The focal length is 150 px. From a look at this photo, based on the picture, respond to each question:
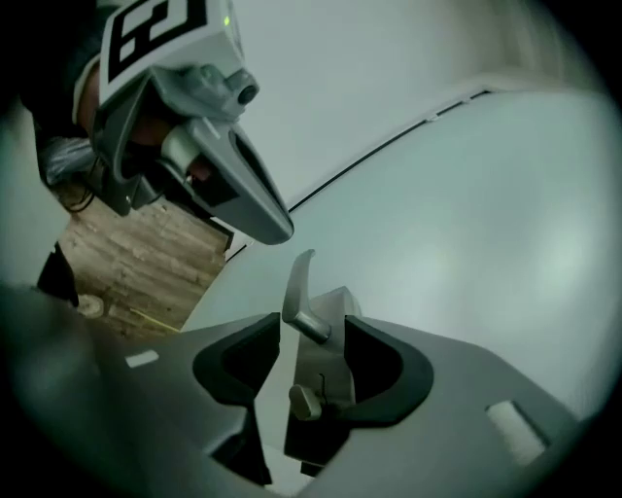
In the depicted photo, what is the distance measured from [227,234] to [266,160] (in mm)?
726

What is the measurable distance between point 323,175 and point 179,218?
101.7 cm

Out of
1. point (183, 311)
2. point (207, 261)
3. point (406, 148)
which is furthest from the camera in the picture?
point (207, 261)

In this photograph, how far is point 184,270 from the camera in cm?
75.5

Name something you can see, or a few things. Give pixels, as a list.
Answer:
- lever (300, 287)

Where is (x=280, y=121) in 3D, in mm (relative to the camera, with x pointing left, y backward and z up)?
(159, -597, 632)

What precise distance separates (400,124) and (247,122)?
782 millimetres

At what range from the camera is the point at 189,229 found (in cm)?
86.6

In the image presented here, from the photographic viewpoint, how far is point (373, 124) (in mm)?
559

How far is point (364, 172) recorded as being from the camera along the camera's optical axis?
60.7 centimetres

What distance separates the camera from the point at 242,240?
37.54 inches

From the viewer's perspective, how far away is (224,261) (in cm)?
103.3

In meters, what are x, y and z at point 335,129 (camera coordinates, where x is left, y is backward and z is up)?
(-0.116, -0.599, 0.569)

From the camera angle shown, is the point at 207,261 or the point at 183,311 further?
the point at 207,261

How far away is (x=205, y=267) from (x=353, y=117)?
125.8 centimetres

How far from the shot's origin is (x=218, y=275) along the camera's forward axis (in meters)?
0.946

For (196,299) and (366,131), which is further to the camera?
(196,299)

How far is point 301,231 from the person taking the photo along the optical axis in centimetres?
66.3
